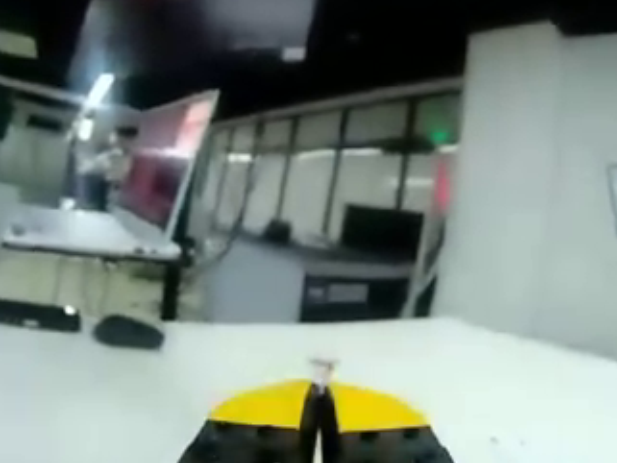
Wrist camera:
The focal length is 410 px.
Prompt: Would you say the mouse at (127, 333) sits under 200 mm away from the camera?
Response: No.

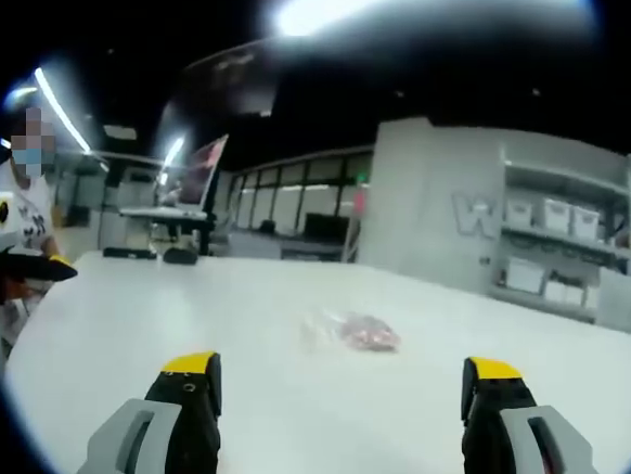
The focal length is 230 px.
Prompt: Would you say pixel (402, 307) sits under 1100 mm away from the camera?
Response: Yes.

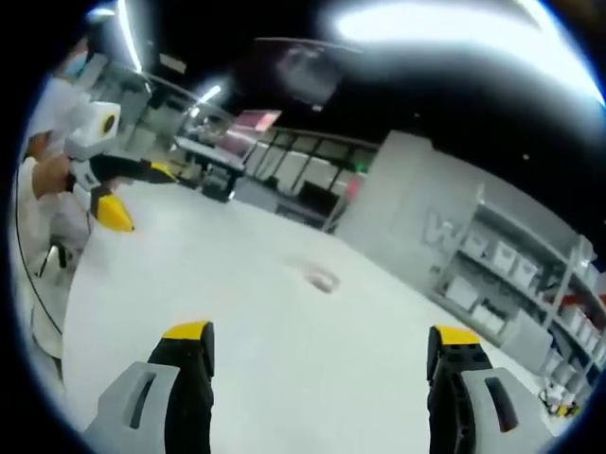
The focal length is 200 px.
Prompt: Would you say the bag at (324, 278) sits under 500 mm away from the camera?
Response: Yes.

